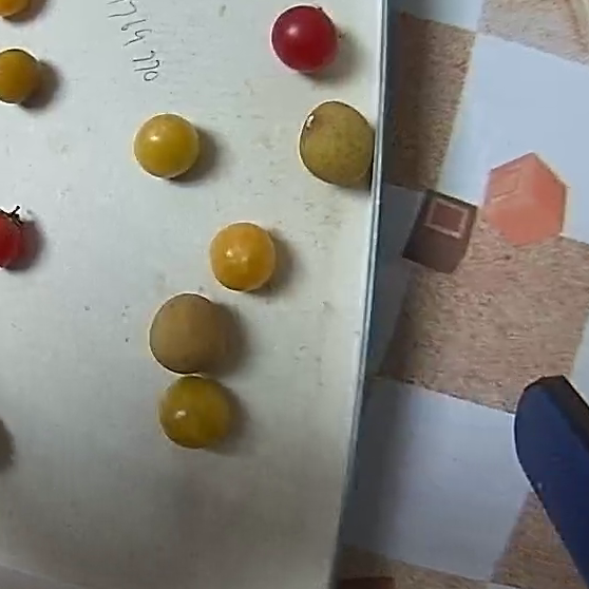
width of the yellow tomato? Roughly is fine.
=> 25mm
